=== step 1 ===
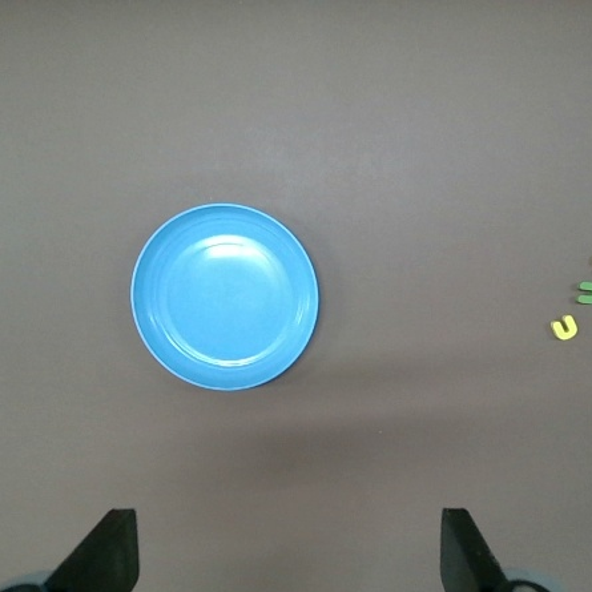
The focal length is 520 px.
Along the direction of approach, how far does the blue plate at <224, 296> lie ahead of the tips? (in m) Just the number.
0.404
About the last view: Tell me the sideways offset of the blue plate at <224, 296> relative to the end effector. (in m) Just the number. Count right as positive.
-0.098
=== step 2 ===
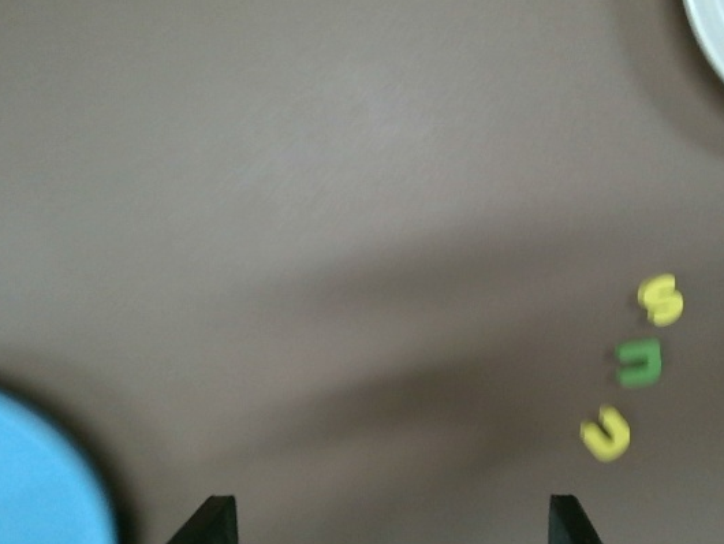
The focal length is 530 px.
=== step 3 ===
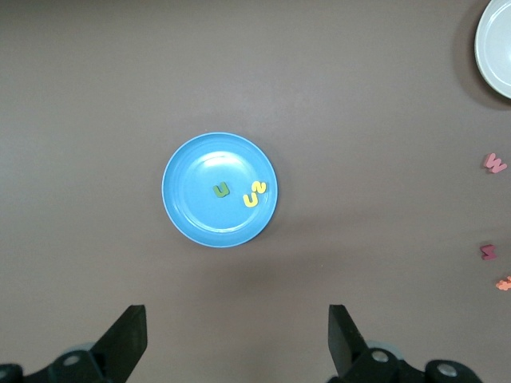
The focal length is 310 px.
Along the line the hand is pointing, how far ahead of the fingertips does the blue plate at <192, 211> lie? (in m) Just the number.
0.386
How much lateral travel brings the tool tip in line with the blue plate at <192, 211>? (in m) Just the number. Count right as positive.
-0.107
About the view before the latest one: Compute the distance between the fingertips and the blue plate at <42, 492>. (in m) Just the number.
0.237
